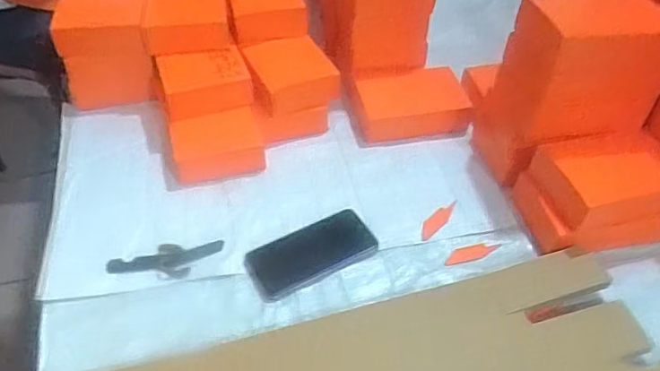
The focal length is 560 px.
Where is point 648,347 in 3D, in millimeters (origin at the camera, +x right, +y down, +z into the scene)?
(357, 181, 624)

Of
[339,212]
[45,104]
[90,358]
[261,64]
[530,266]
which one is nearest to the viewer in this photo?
[90,358]

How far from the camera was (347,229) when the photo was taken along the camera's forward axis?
744 mm

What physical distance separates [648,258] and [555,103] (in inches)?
9.39

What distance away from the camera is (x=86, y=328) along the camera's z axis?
0.64 metres

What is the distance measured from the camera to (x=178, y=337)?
639 millimetres

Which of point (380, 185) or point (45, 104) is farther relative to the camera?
point (45, 104)

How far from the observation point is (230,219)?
29.57 inches

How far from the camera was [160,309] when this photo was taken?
66.4 cm

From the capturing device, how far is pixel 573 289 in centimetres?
66.2

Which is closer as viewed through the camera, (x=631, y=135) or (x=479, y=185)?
(x=631, y=135)

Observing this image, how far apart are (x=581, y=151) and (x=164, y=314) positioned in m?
0.57

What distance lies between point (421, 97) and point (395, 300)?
437 millimetres

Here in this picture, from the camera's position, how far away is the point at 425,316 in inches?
25.12

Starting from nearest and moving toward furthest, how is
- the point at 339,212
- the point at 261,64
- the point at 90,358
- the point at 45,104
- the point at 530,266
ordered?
the point at 90,358 < the point at 530,266 < the point at 339,212 < the point at 261,64 < the point at 45,104

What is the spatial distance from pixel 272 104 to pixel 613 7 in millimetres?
504

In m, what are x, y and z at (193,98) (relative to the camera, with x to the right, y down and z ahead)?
(-0.203, -0.130, 0.827)

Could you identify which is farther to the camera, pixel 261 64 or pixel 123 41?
pixel 261 64

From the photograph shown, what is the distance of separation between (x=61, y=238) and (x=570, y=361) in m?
0.64

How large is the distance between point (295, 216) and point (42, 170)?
4.092 ft

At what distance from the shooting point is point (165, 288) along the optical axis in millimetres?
683

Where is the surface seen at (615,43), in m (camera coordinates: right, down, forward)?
(0.332, -0.165, 0.647)

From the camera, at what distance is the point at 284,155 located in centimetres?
85.7
